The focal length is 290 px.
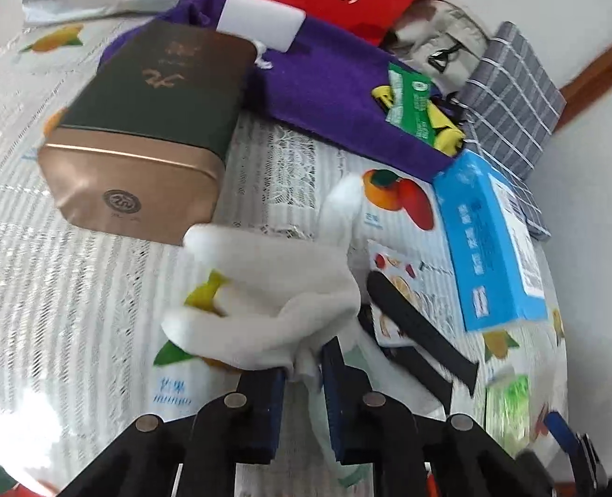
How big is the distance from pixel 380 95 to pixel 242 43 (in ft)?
0.64

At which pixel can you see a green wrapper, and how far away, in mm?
[413,106], 270 mm

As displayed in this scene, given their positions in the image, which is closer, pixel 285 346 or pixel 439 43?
pixel 285 346

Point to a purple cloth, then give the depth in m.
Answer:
(340, 87), 0.273 m

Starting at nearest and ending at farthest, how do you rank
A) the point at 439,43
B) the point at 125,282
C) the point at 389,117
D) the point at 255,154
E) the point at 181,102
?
the point at 181,102 < the point at 125,282 < the point at 255,154 < the point at 389,117 < the point at 439,43

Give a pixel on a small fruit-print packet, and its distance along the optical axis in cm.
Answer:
(394, 270), 18.4 cm

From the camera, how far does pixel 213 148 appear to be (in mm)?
97

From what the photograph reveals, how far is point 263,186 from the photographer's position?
179mm

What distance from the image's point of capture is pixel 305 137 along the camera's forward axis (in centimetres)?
21.5

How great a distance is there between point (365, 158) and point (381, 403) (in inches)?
8.12

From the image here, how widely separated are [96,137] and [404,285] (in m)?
0.19

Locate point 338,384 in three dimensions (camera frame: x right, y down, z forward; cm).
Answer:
(1.0, 4.3, 8.5)

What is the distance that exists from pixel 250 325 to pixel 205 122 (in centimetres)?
7.8

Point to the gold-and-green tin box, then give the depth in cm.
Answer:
(148,134), 8.6 cm

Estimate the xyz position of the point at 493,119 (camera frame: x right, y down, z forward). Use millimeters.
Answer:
(285, -204, 341)

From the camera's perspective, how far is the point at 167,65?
10.5 centimetres

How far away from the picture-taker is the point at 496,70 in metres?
0.27

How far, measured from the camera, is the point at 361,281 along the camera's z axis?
0.16 m

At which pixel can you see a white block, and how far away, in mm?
(260, 26), 226 mm

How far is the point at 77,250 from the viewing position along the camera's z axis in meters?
0.11

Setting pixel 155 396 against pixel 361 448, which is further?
pixel 155 396

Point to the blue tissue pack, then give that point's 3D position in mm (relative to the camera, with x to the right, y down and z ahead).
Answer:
[490, 246], at (146, -4, 195)

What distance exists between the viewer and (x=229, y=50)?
0.13 meters
